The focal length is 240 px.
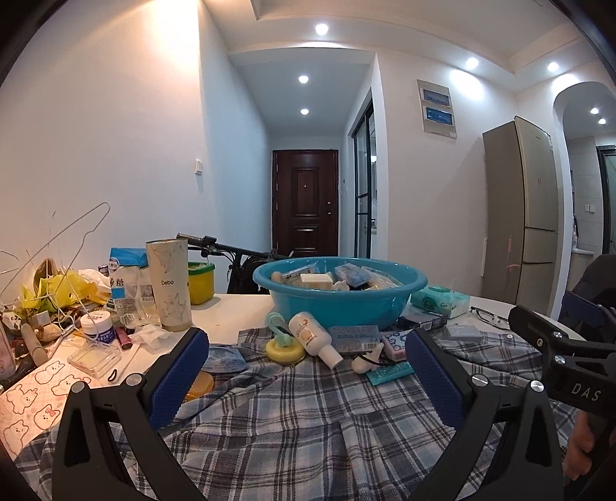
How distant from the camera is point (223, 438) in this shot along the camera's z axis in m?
0.16

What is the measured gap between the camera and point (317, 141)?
390.0 cm

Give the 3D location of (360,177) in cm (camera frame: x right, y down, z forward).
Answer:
(67.1, -104.4, 282.9)

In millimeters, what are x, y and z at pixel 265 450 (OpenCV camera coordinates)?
(-36, 162, 152)

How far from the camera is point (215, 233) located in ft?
5.31

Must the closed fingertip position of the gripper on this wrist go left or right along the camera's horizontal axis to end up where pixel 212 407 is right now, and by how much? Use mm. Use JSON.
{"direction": "left", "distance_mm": 98}

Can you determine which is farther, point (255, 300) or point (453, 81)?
point (453, 81)

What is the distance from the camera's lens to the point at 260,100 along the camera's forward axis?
245.0 centimetres

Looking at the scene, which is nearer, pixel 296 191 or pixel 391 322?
pixel 391 322

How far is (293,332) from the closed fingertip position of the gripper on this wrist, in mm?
195

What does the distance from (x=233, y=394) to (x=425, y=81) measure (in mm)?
2218

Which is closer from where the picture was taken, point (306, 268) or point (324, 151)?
point (306, 268)

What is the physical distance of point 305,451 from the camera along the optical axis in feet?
0.51

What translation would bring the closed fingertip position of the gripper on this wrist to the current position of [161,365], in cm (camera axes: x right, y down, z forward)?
(-5.4, 0.4, -6.1)

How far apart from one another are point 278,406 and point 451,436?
0.601 ft

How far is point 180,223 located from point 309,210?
125.30 inches

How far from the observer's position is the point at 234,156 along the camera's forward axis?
1.95 metres

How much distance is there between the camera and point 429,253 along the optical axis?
1.60m

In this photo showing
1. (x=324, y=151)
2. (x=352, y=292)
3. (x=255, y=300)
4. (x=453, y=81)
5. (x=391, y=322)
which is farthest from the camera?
(x=324, y=151)

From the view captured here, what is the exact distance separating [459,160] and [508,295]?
1102mm

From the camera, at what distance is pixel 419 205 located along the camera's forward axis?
5.067 ft

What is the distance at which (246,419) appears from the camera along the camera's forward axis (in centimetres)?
18.7

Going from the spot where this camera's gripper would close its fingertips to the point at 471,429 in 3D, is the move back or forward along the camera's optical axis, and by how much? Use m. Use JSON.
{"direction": "back", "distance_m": 0.090}

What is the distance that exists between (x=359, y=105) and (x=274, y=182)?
87.62 inches

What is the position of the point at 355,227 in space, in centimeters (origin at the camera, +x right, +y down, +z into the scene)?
(64.8, -45.1, 316.9)

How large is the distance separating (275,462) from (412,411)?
14.9 cm

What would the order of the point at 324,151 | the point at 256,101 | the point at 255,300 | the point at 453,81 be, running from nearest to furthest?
the point at 255,300 < the point at 453,81 < the point at 256,101 < the point at 324,151
